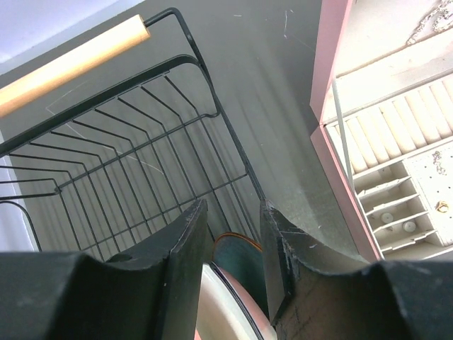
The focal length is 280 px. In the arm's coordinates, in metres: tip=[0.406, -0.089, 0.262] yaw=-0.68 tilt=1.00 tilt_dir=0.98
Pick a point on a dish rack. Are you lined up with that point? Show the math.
Dish rack: pixel (104, 173)
Where the gripper would land if lowered vertically: (258, 204)
Offset right in the image ≈ -0.228 m
Offset up in the image ≈ 0.047 m
Image right, in the arm's axes = (cos(yaw), sin(yaw)) = (cos(-0.68), sin(-0.68)) = (0.778, -0.629)
Image up, in the arm's axes = (-sin(yaw), cos(yaw)) = (0.629, 0.778)
Move = offset right * image right + offset up * image up = -0.228 * (0.778, -0.629) + 0.047 * (0.629, 0.778) = (-0.148, 0.180) m
New position = tip + move = (0.406, -0.089) + (-0.148, 0.180) = (0.258, 0.091) m
Length of the move = sqrt((-0.148)^2 + 0.180^2) = 0.233 m
Lined up (within 0.02 m)? 0.233 >= 0.02, so no
